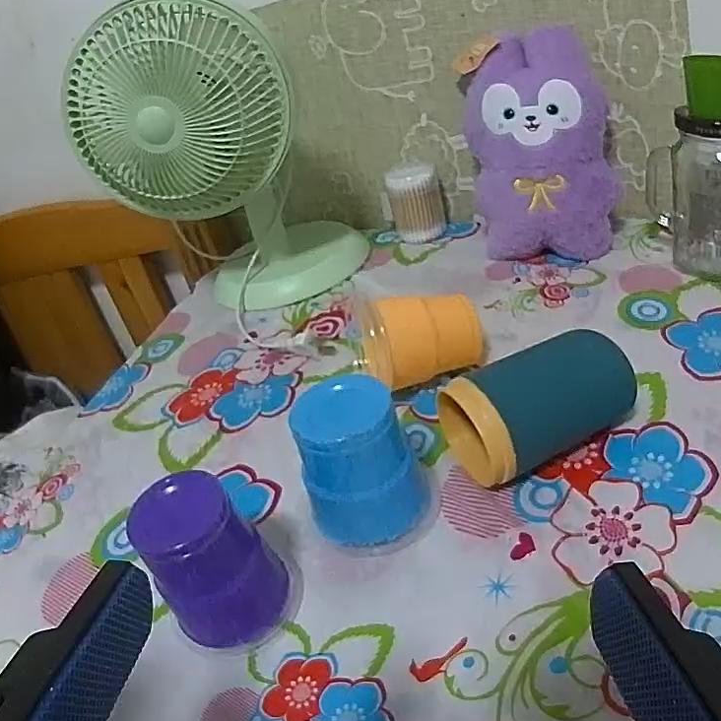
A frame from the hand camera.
1. Viewing this photo the right way up, on which side of the teal cup at column 535, row 403 does the purple cup at column 205, row 558 appear: right or left?
left
2. Which side of the purple cup at column 205, row 558 needs a block so the teal cup at column 535, row 403 can't slide sideways into it, right or left, from the camera's view?
right
